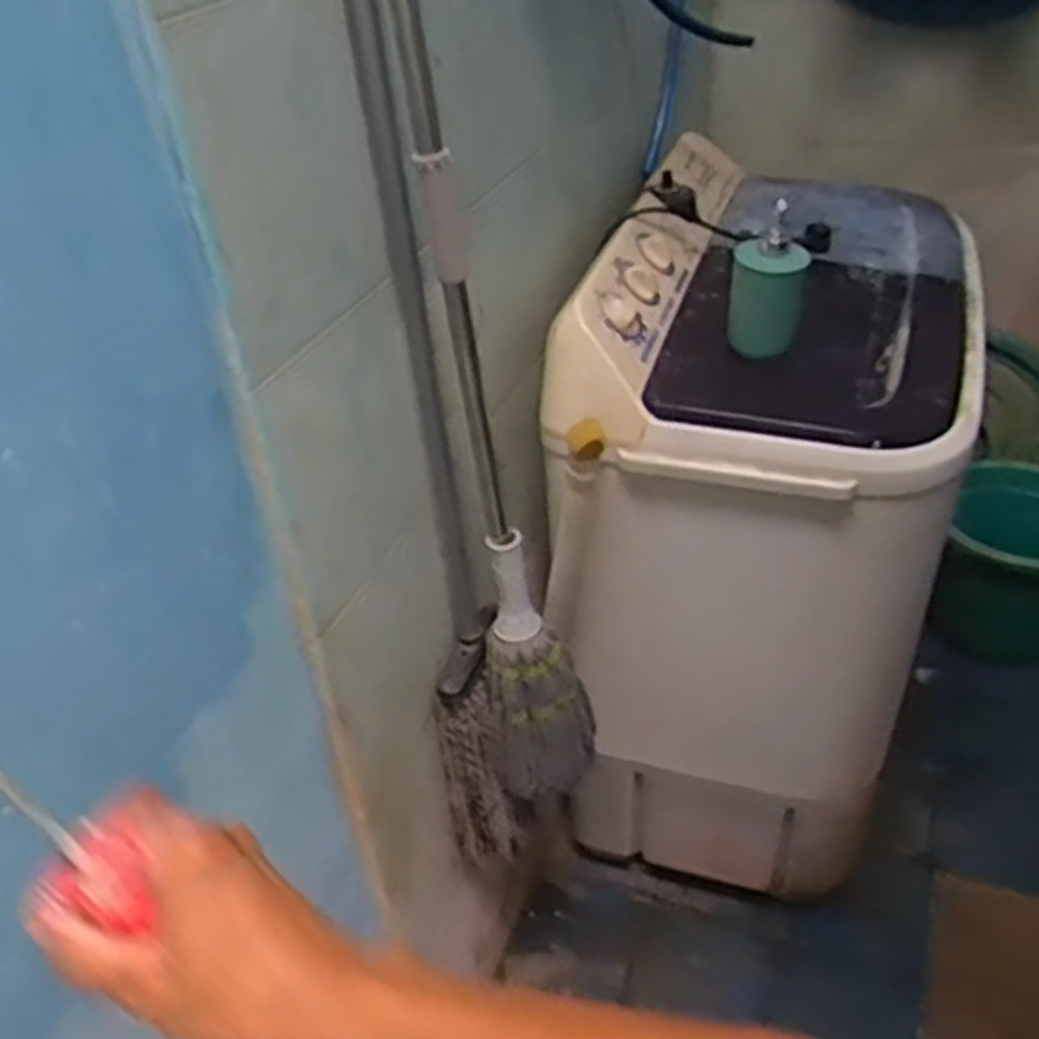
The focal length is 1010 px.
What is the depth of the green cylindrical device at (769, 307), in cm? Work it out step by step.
Edges: (766, 240), (754, 359)
True size ≈ 13.4 cm
Size in the image = √((766 - 754)² + (359 - 240)²) = 120 px
Distance from the camera = focal length × true size / size in the image = 1010 × 13.4 / 120 = 112.8 cm
